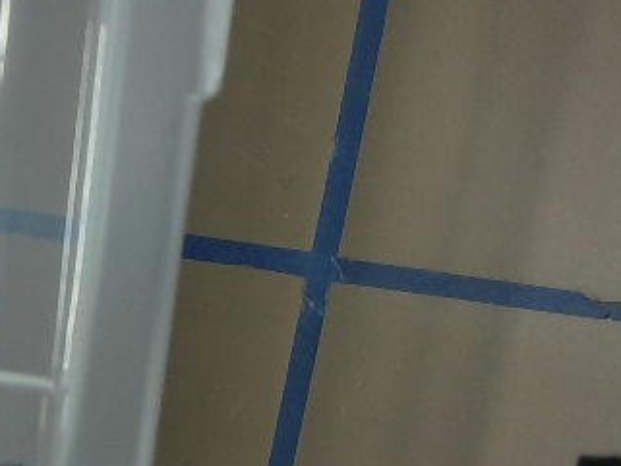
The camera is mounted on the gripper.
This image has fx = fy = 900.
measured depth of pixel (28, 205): 32.4 cm
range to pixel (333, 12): 31.5 cm
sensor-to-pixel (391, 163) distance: 33.7 cm
